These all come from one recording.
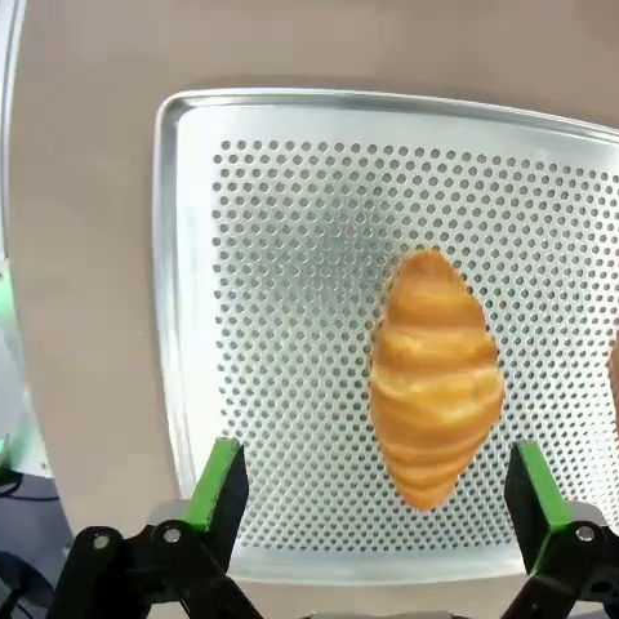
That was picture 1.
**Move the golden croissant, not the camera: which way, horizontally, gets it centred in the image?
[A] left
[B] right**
[A]

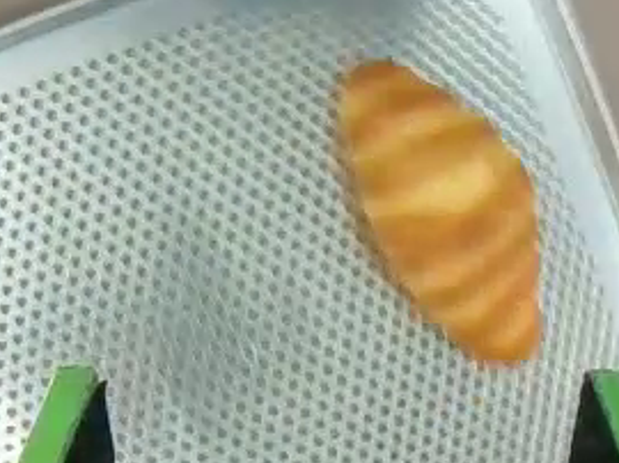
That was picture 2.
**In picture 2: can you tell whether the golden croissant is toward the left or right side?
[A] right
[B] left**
[A]

